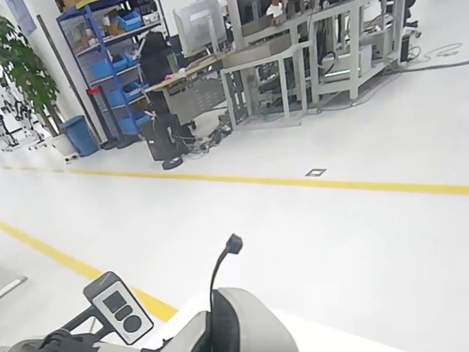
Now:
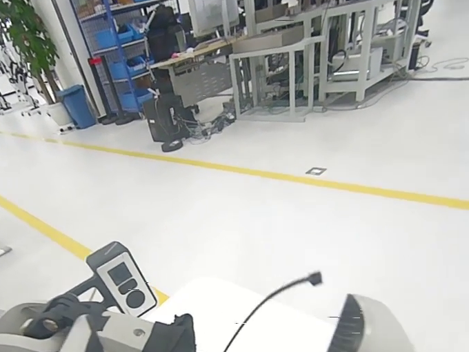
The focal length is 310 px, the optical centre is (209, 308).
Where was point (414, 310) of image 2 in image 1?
[429, 303]
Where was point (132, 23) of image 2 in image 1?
[125, 52]
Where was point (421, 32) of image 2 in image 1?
[410, 24]
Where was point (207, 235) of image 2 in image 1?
[213, 246]
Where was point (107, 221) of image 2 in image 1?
[117, 242]
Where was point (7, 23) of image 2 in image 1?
[9, 66]
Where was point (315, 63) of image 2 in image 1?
[305, 67]
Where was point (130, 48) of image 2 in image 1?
[125, 75]
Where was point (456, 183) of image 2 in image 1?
[461, 170]
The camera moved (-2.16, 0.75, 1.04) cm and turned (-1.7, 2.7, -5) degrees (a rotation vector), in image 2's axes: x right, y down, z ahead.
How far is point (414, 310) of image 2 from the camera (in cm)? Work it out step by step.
Match in image 1: (429, 303)
Lens distortion: small
Corrected for the turn = (429, 303) rotated by (1.7, -2.7, 5) degrees = (408, 312)
Parallax in x = 408 - 414 = -6 px, too small to triangulate
Depth by eye ≈ 130.2 cm
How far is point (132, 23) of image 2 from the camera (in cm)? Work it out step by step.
Match in image 1: (125, 52)
Lens distortion: small
Corrected for the turn = (125, 52) rotated by (1.7, -2.7, 5) degrees = (131, 25)
Parallax in y = 25 - 23 = 2 px, too small to triangulate
Depth by eye ≈ 403.2 cm
